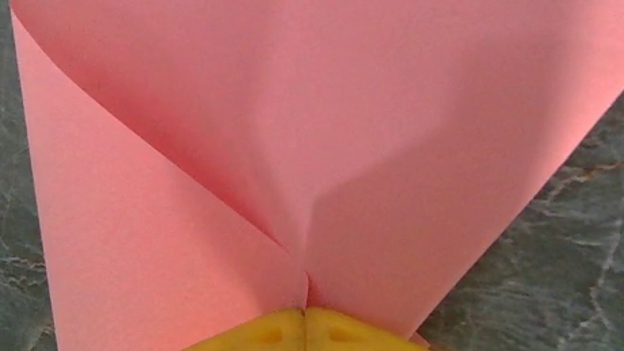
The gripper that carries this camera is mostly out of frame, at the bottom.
remaining end effector advance to the paper at (345, 18) ... 18 mm
jaw alignment to the paper at (345, 18) ... Right 6 mm / up 52 mm
